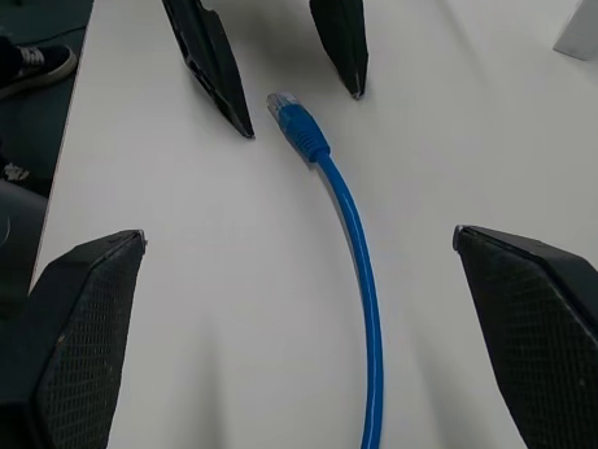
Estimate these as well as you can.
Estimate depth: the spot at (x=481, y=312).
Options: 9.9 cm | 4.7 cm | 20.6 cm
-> 9.9 cm
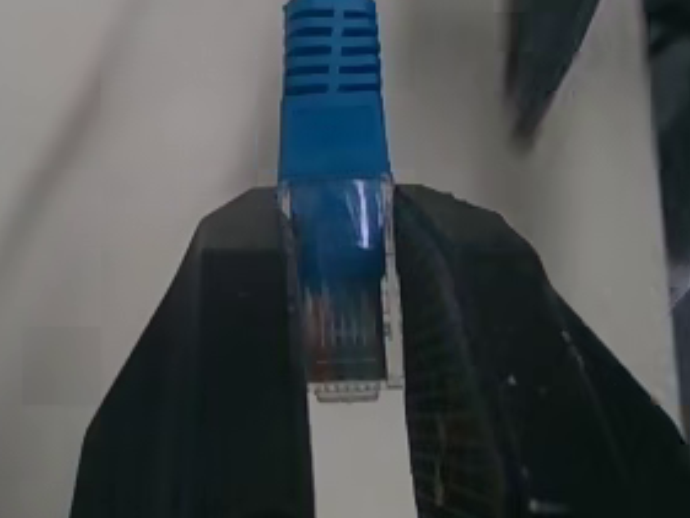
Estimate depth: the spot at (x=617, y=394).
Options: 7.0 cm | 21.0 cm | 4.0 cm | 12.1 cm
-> 7.0 cm
